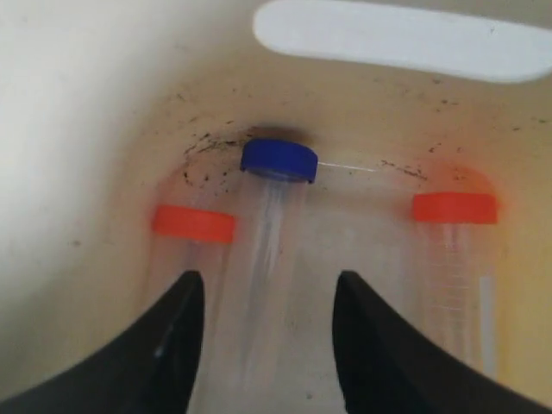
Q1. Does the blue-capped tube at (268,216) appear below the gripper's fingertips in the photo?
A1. No.

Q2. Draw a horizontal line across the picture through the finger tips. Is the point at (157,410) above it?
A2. No.

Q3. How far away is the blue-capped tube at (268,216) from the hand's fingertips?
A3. Around 8.1 centimetres.

